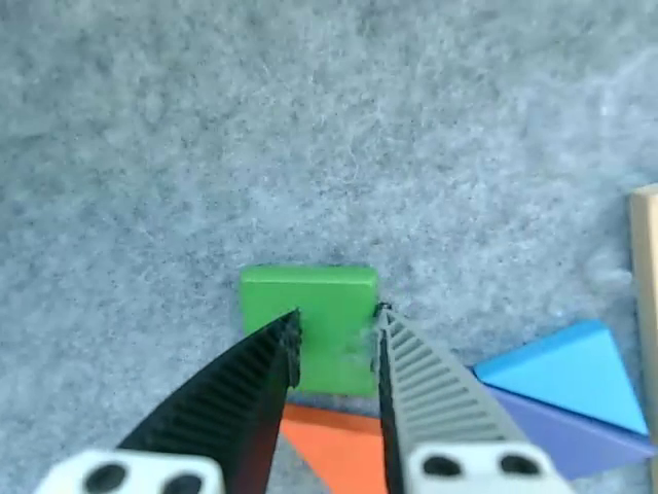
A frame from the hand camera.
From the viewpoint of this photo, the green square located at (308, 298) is 0.115 m away.
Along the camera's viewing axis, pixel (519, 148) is 0.108 m out.
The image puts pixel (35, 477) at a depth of 0.151 m.
